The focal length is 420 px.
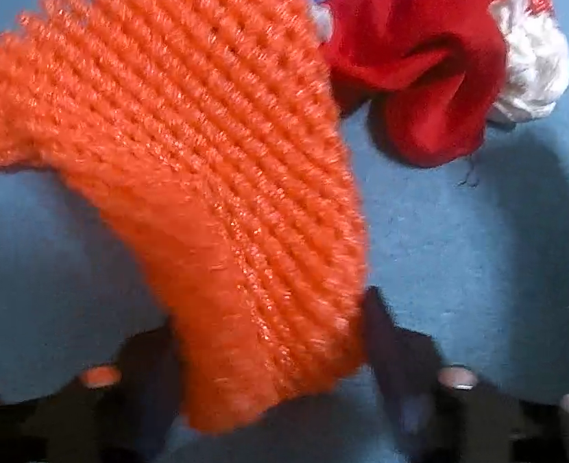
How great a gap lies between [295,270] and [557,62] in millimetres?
136

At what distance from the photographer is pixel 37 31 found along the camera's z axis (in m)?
0.095

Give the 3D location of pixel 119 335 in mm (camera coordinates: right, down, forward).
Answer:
(-54, 35, 129)

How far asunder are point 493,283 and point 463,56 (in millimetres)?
82

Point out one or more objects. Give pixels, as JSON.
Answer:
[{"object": "orange knitted mesh", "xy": [168, 131]}]

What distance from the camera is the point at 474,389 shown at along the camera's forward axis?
73 millimetres

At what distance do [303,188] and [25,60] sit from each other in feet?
0.289

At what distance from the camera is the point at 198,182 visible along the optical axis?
0.339 ft

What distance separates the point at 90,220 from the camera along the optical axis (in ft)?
0.463

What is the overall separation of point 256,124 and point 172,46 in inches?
1.21

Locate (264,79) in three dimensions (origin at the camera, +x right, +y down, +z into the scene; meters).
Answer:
(-0.005, -0.039, 0.104)

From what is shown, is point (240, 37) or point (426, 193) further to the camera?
point (426, 193)

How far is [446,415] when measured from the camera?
0.071m

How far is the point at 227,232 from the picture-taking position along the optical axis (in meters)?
0.104

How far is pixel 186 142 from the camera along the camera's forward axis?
103 millimetres

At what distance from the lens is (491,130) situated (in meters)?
0.167

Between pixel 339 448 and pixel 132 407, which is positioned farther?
pixel 339 448

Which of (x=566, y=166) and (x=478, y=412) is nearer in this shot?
(x=478, y=412)
